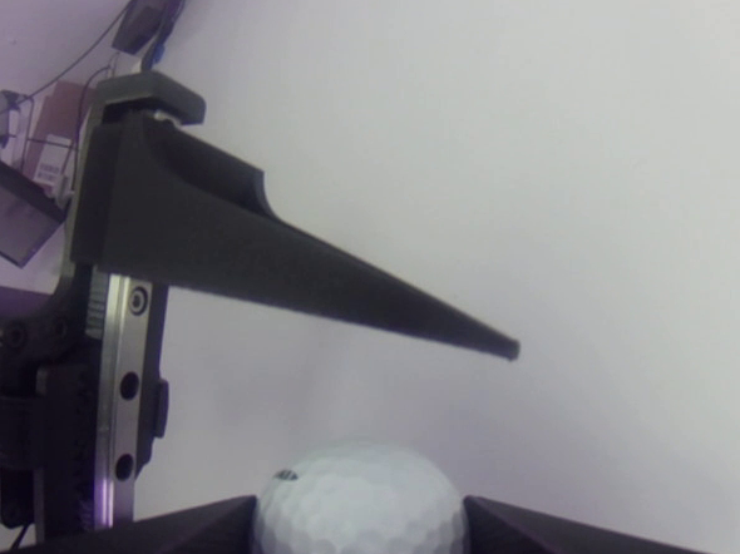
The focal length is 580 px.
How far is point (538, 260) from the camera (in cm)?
23.9
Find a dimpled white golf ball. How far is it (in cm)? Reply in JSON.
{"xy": [358, 510], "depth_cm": 11.1}
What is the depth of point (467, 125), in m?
0.282
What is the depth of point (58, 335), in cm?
11.3
